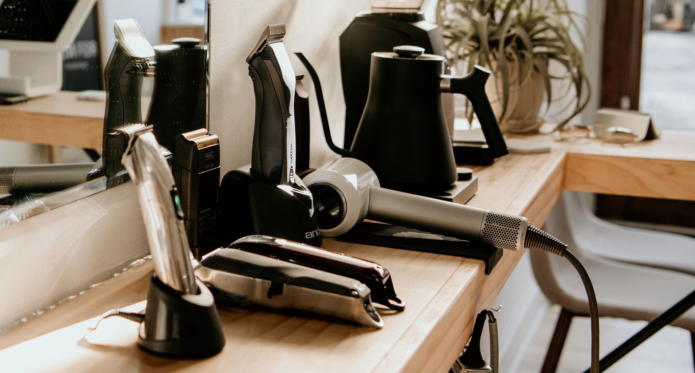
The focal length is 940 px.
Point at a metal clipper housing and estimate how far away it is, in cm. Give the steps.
Position in the image: (284, 286)
Opposite edges: (195, 265), (383, 321)
Size in pixels = sqrt((383 - 195)**2 + (321 - 265)**2) = 196 px
Physical size ~ 16.9 cm
Depth = focal length * physical size / size in pixels = 940 * 16.9 / 196 = 81.1 cm
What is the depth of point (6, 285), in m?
0.805
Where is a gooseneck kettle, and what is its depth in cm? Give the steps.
Position in the image: (414, 120)
Opposite edges: (318, 97), (504, 139)
Size in pixels = sqrt((504 - 318)**2 + (139 - 97)**2) = 191 px
Physical size ~ 22.1 cm
Depth = focal length * physical size / size in pixels = 940 * 22.1 / 191 = 108.8 cm
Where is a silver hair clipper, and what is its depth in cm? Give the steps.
Position in the image: (170, 253)
Opposite edges: (143, 130), (187, 355)
Size in pixels = sqrt((187 - 143)**2 + (355 - 130)**2) = 229 px
Physical size ~ 18.0 cm
Depth = focal length * physical size / size in pixels = 940 * 18.0 / 229 = 73.9 cm
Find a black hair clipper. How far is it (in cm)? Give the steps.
Position in the image: (269, 157)
Opposite edges: (269, 235), (273, 26)
Size in pixels = sqrt((273 - 269)**2 + (235 - 26)**2) = 209 px
Physical size ~ 20.6 cm
Depth = focal length * physical size / size in pixels = 940 * 20.6 / 209 = 92.7 cm
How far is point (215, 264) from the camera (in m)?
0.829
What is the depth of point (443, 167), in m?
1.111
